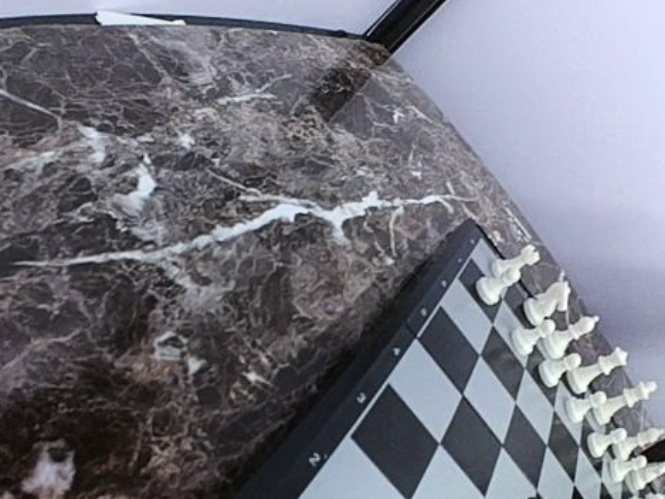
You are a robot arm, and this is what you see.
From this vantage point, how far off is point (270, 272)?
18.8 cm
From this vantage point, how far off is point (332, 360)?
18.2 cm
From this vantage point, how far off is point (26, 247)?
12.6 cm
From this vantage point, how far off is point (654, 407)?
49.8 cm
From this vantage point, how far off is point (440, 80)?
53.5 cm
From this vantage point, how far off is point (163, 109)?
20.1 cm
What's the z-distance of point (251, 182) from the camera?
21.1 cm
